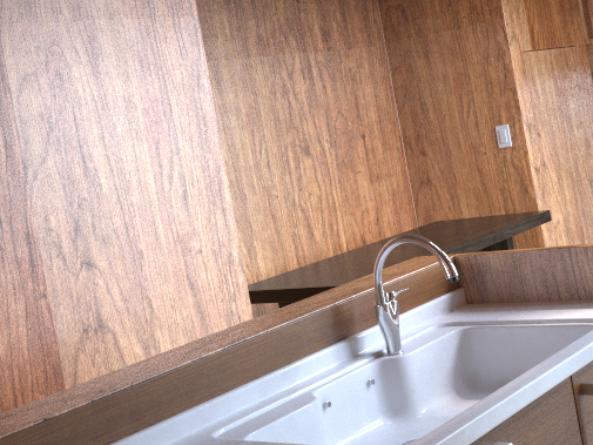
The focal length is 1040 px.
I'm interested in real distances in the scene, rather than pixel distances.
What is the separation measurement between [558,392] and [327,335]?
549 mm

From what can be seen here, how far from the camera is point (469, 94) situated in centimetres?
591

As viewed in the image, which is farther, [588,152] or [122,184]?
[588,152]

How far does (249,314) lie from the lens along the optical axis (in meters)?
3.38

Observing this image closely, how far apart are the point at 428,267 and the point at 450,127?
3.45m

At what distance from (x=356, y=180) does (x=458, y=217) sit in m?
0.68

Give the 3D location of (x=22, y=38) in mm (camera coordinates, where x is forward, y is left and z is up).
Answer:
(2814, 738, 498)

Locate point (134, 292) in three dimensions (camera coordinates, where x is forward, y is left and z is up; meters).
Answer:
(3.04, 0.46, -0.20)

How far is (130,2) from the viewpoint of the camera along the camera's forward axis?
10.2 ft

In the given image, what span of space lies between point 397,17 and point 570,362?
4.34 meters

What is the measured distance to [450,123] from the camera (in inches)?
237

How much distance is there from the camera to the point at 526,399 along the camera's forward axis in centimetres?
191

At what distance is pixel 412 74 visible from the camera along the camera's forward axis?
6.13 metres

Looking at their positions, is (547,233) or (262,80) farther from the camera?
(547,233)

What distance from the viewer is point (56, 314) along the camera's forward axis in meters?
2.84

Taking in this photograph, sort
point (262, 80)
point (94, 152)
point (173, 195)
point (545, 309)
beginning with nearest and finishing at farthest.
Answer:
point (545, 309) → point (94, 152) → point (173, 195) → point (262, 80)

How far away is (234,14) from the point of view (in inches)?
207

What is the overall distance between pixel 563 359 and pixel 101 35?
1666 mm

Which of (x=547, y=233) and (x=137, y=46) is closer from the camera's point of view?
(x=137, y=46)

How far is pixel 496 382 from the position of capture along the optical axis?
2507 mm

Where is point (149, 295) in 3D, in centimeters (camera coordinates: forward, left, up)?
(308, 43, -21)

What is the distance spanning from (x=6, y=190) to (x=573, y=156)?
4.18m

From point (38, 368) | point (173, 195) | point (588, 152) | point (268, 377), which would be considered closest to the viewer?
point (268, 377)
